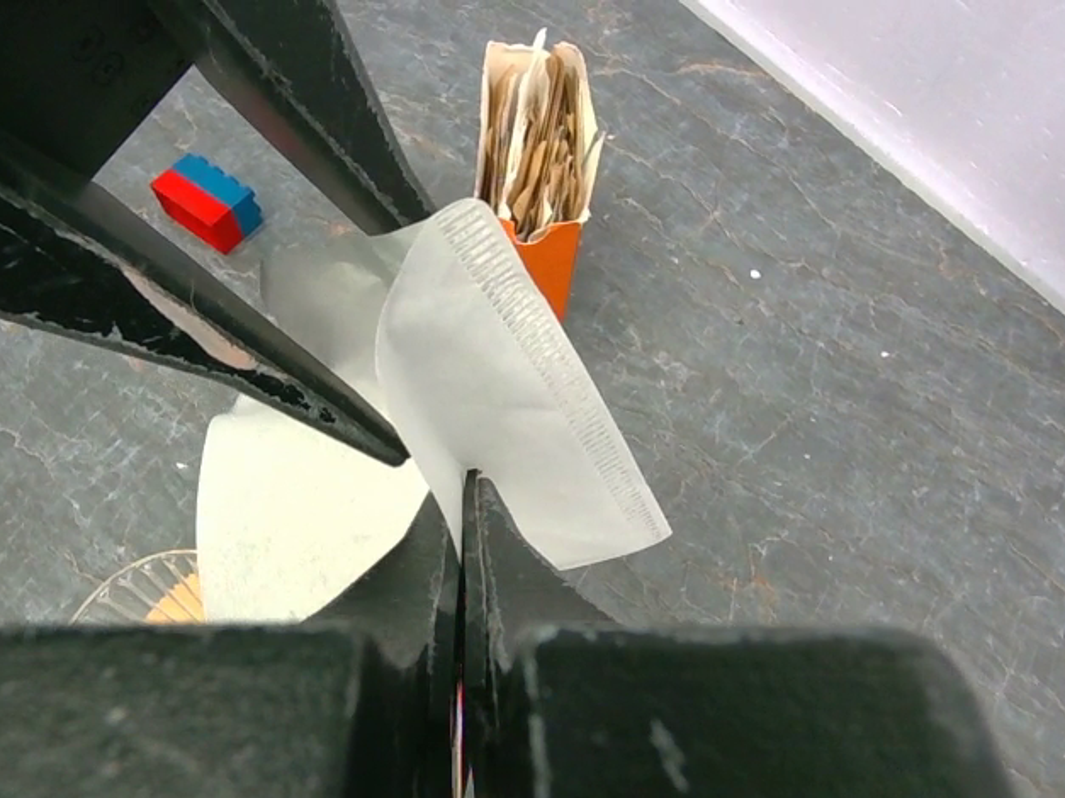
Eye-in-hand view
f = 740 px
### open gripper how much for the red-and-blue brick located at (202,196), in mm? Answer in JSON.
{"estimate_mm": 46}

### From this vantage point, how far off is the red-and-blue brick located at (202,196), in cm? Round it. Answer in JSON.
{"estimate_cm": 50}

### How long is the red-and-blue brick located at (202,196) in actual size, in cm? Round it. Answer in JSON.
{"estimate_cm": 7}

